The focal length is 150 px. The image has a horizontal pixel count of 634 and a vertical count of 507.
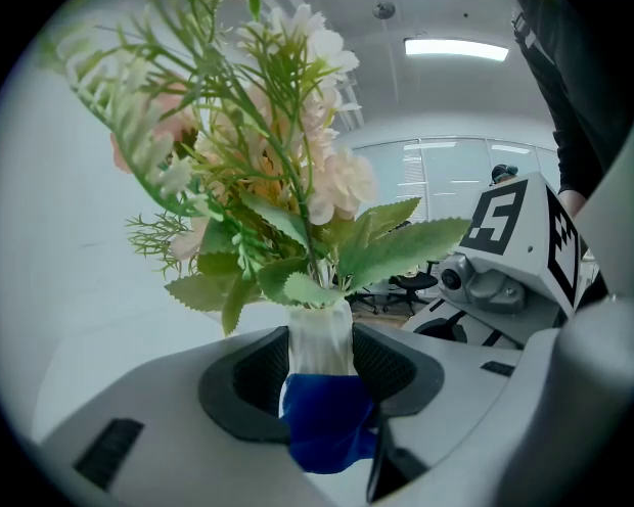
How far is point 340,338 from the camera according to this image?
0.313ft

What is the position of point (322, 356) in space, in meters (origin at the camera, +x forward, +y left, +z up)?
(0.094, -0.004, -0.070)

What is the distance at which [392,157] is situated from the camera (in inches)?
74.14

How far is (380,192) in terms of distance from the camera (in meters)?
2.054

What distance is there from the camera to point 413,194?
6.135ft

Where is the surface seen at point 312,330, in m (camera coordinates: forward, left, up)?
(0.097, 0.003, -0.052)

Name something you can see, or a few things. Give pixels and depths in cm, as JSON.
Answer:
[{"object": "white vase", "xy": [320, 336], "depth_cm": 9.6}]

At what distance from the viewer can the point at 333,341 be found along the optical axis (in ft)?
0.312

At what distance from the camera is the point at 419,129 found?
5.254 feet

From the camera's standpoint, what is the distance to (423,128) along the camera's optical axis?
1.570 m

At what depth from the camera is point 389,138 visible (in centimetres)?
181.8
